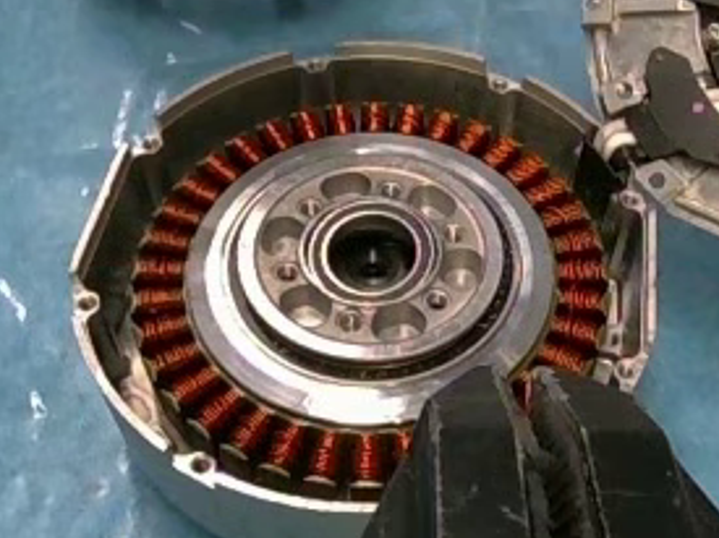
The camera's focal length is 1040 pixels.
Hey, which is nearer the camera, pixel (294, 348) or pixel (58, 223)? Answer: Pixel (294, 348).
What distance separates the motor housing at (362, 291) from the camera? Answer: About 16.5 centimeters from the camera.
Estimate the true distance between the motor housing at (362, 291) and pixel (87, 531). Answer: Roughly 6.1 centimeters in a straight line.
